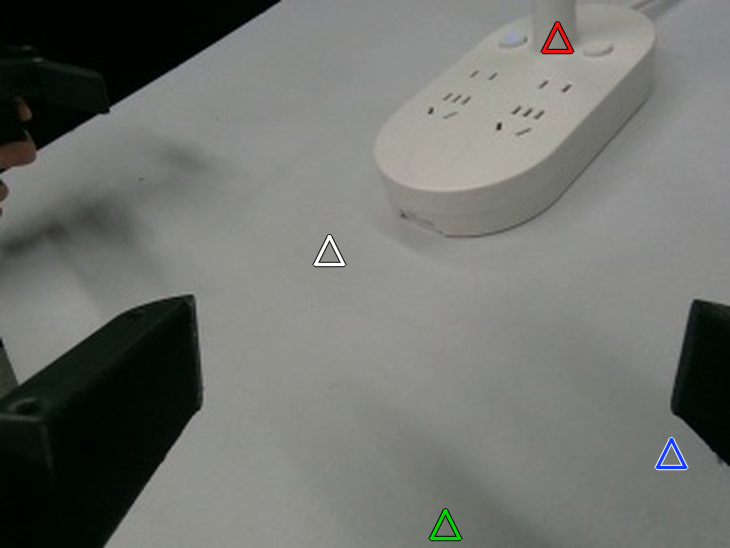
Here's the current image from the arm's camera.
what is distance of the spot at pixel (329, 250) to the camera 0.26m
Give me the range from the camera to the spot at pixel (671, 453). 0.15m
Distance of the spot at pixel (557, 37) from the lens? 0.26m
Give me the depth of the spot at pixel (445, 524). 0.16m
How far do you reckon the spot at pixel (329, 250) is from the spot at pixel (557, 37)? 0.16m
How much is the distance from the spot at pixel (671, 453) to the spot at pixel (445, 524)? 0.07m
